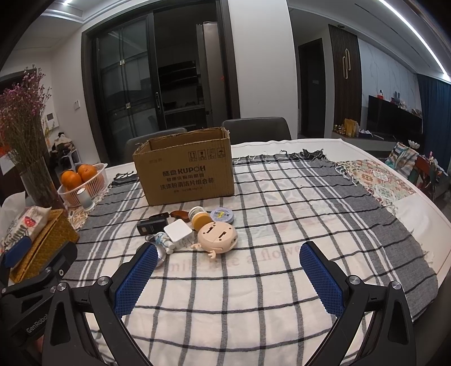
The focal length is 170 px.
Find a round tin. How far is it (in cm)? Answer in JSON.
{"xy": [223, 215], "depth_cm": 36.0}
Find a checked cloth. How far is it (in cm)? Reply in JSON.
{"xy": [282, 225], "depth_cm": 34.2}
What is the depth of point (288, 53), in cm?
118.0
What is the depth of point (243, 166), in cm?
59.6
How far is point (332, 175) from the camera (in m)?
0.492
